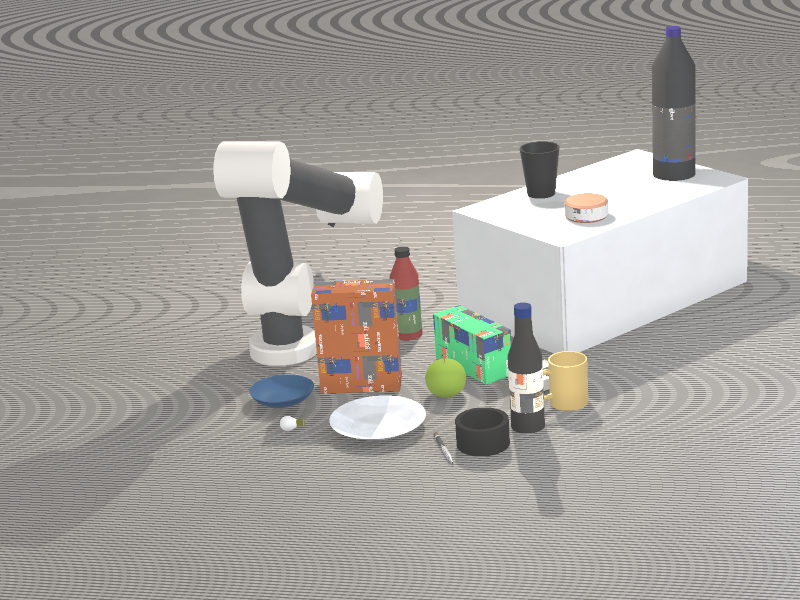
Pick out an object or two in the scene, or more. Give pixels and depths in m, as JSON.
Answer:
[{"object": "bottle", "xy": [407, 295], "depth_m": 3.212}]

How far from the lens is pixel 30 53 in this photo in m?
5.90

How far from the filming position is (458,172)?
13.895 feet

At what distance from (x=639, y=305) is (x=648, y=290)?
3.6 centimetres

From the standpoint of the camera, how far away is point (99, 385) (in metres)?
3.15

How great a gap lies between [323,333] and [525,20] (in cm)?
307.1

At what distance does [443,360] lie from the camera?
9.773ft

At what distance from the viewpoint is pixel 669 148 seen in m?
3.32

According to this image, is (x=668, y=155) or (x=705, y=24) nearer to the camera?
(x=668, y=155)

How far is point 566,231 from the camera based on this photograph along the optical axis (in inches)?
122.43

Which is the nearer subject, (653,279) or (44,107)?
(653,279)

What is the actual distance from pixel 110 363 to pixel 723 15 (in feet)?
10.40

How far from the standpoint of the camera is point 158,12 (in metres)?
6.41

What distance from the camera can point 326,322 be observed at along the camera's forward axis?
298.9 cm

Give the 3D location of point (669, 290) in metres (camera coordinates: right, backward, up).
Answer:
(0.544, -3.257, 0.019)

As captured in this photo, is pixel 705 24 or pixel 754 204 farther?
pixel 705 24

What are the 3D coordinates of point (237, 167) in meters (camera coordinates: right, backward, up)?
(-0.299, -2.975, 0.244)

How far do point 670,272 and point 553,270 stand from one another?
308 millimetres
